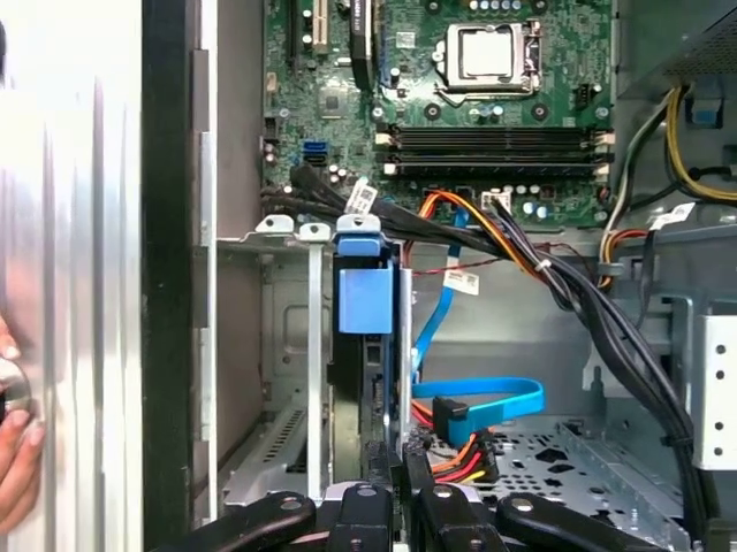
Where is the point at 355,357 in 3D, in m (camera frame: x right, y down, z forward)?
(-0.005, 0.031, 0.190)

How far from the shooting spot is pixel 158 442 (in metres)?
0.172

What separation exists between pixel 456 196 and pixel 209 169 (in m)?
0.158

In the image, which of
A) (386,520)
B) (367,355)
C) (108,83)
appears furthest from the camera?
(108,83)

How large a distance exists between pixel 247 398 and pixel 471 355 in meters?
0.164

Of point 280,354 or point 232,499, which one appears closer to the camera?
point 232,499

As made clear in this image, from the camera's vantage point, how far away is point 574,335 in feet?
1.108

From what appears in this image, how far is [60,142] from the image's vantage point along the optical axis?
35.1 centimetres

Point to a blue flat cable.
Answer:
(484, 408)

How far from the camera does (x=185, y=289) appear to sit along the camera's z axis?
17.0 centimetres

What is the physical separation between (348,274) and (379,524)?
0.105 meters

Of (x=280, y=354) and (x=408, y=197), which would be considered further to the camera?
(x=280, y=354)

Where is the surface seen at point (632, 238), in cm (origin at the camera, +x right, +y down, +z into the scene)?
(16.4, -2.7, 27.9)

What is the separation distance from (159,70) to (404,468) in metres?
0.165

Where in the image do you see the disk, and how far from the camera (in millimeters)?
[366,301], 184 millimeters

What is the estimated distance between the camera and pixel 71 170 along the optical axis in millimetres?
351

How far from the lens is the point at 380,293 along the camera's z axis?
0.185 m

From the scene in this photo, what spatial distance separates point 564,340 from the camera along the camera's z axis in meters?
0.338

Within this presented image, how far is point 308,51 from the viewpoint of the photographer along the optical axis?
32.1cm
